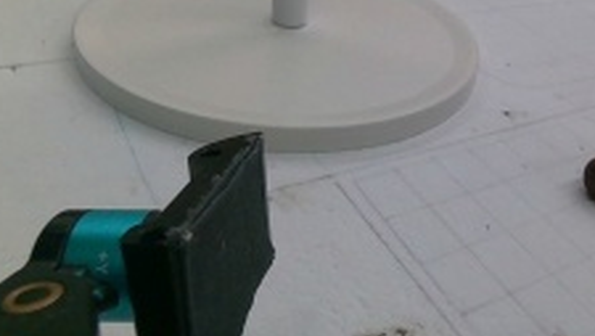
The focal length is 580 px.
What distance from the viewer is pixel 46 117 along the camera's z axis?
254 millimetres

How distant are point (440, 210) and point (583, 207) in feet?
0.202

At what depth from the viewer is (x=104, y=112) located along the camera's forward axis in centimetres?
26.0

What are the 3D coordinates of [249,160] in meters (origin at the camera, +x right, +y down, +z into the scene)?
(-0.007, -0.001, 0.095)

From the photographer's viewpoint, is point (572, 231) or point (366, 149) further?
point (366, 149)

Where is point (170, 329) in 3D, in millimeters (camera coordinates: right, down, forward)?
(-15, 20, 74)

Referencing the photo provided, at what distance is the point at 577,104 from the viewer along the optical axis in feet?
0.943

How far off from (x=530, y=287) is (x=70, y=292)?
158mm

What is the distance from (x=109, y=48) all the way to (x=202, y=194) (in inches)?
8.81

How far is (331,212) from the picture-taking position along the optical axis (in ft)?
0.699

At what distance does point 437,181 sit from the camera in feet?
0.756

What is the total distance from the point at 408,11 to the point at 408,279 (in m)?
0.209

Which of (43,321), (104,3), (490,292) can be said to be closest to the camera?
(43,321)

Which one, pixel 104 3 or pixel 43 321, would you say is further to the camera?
pixel 104 3

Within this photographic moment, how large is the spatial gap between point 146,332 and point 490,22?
1.154ft

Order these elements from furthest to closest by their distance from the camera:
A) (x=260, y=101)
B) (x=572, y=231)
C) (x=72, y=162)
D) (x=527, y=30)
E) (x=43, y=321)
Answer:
(x=527, y=30)
(x=260, y=101)
(x=72, y=162)
(x=572, y=231)
(x=43, y=321)

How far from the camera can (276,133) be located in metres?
0.238

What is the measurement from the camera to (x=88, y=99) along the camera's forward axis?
26.8 cm

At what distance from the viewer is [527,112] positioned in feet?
0.911

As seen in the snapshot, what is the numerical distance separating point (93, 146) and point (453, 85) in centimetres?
16.1

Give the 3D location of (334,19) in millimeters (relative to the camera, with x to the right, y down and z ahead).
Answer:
(22, -85, 328)

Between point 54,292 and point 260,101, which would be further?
point 260,101

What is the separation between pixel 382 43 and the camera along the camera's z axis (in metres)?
0.307
